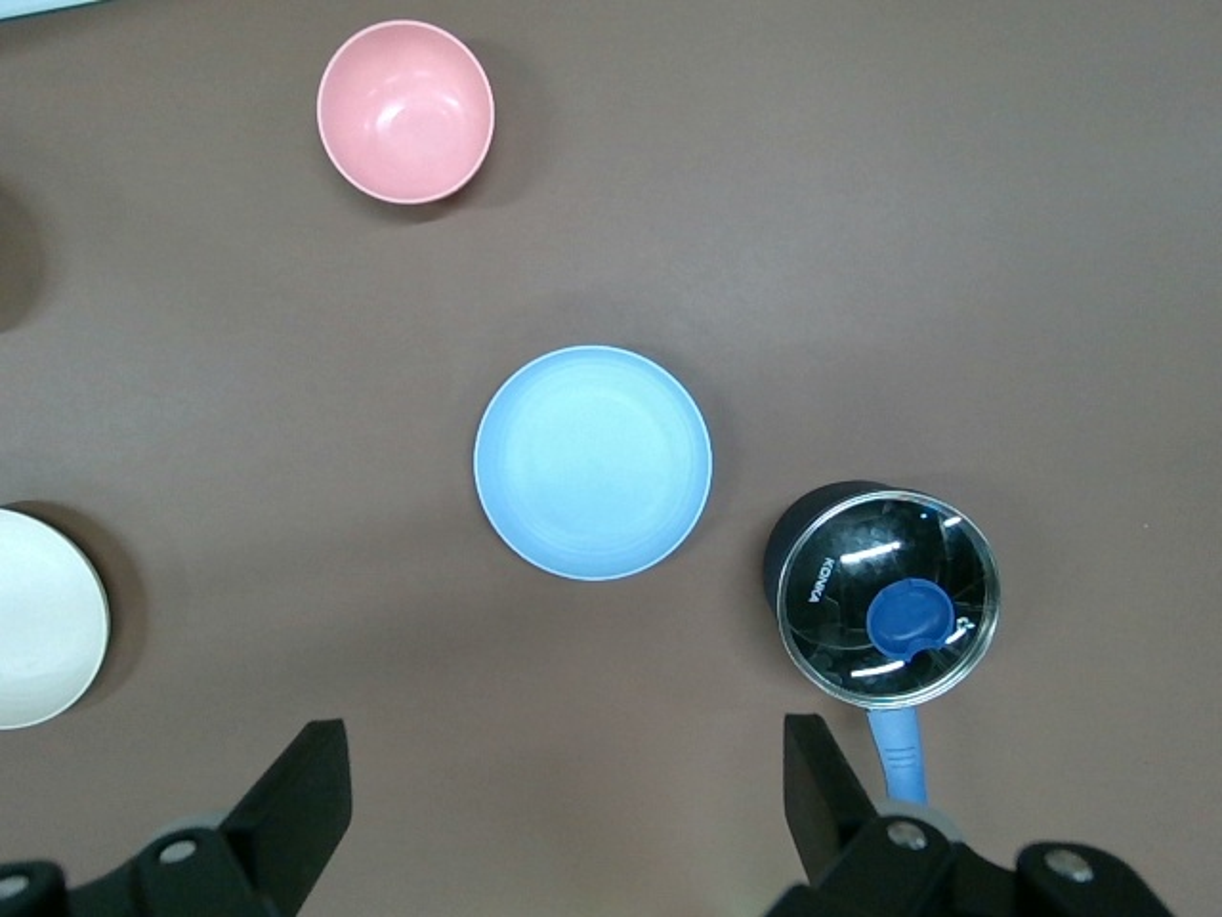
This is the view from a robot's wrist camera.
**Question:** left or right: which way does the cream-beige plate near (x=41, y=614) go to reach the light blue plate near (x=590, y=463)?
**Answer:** right

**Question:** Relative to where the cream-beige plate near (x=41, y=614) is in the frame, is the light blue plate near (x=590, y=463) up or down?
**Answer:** up

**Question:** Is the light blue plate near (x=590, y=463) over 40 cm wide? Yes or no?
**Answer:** no

